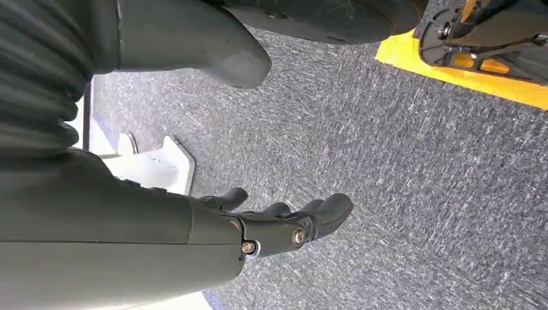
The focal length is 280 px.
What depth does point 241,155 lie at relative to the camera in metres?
1.10

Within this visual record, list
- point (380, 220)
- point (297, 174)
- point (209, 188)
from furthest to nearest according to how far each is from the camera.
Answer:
point (209, 188)
point (297, 174)
point (380, 220)

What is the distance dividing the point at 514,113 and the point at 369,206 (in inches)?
14.00

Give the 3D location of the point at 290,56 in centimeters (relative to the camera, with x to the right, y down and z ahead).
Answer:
(5.0, -31.2, 86.6)

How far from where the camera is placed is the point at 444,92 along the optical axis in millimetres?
571

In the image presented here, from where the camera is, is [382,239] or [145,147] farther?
[145,147]

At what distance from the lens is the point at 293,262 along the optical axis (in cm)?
94.8

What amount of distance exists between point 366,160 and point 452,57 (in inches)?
11.44

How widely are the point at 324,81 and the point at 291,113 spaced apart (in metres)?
0.15

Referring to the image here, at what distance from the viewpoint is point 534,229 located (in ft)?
1.60

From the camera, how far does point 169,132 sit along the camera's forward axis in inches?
62.05

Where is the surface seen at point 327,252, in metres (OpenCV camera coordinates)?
(0.158, 0.285, 0.835)

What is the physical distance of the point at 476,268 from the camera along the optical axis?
55.7 cm

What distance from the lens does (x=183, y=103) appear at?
4.640 feet

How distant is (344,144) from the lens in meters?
0.76

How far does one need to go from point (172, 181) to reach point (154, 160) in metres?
0.16

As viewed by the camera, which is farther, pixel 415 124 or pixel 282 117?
pixel 282 117

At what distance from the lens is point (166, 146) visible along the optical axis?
1.53 meters

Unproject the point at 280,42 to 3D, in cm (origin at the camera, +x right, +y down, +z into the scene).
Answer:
(1.8, -36.8, 89.4)

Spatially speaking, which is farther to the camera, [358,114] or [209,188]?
[209,188]

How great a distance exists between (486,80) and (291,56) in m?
0.52

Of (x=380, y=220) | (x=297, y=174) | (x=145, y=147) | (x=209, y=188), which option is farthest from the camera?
(x=145, y=147)

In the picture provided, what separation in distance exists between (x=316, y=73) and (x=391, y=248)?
1.659 ft
